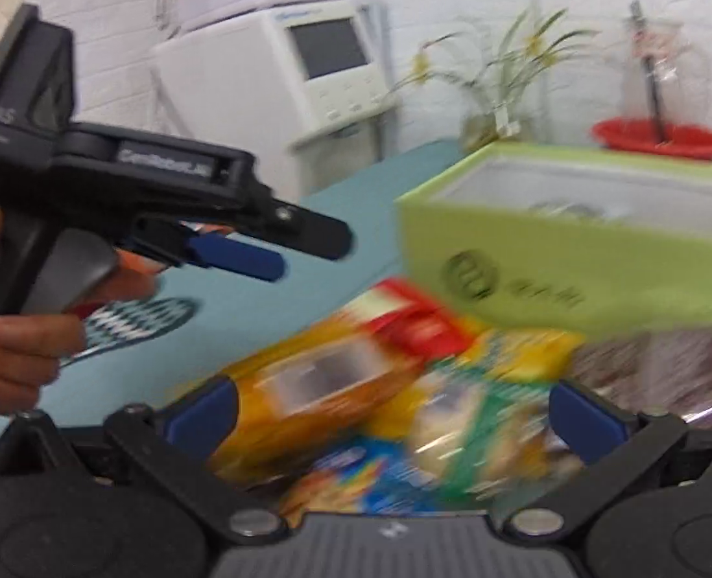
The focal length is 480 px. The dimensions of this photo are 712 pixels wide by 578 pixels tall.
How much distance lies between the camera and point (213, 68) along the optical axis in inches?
30.98

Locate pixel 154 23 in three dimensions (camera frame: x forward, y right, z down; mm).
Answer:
(939, -487, -609)

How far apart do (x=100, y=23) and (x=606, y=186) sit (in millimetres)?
1060

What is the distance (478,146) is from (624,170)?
1.016 ft

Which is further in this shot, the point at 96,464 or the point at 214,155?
the point at 214,155

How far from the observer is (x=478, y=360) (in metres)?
0.251

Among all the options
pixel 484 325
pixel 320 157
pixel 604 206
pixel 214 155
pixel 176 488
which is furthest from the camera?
pixel 320 157

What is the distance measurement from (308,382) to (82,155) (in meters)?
0.133

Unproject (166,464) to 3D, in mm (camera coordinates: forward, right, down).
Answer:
(70, -31, 28)

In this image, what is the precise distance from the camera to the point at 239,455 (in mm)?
205

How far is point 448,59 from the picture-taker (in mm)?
753

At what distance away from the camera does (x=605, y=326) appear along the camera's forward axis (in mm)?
267

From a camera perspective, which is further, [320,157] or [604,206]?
[320,157]

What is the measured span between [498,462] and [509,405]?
0.027 meters

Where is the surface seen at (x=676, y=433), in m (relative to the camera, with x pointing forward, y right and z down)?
(0.073, 0.059, 0.028)

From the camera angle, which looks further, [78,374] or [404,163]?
[404,163]

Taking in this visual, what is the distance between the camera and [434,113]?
0.821 meters

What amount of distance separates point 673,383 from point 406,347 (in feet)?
0.471

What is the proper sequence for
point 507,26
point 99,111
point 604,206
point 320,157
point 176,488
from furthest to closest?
point 99,111
point 320,157
point 507,26
point 604,206
point 176,488

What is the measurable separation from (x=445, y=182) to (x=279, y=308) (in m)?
0.169

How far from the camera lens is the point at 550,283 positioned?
27.8cm

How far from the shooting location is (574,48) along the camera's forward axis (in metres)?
0.607

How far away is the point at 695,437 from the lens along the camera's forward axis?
0.074 m
